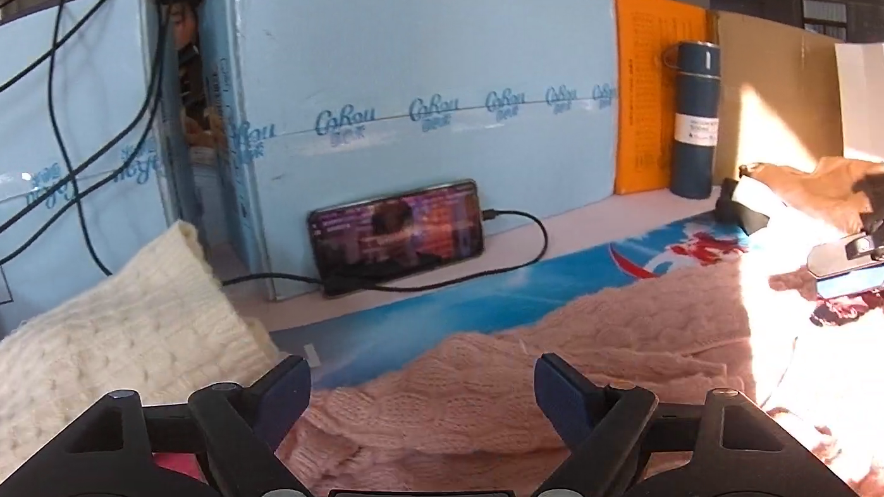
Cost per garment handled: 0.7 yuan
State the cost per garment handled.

0.7 yuan

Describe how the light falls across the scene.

Bright sunlight overexposes the right side, while the rest is in softer light.

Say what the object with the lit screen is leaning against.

It is leaning against a light blue cardboard box with printed lettering.

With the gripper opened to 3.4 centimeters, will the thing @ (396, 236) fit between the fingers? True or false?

false

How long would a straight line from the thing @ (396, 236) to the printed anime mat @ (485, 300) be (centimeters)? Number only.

9.5

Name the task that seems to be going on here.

Handling or folding knitwear

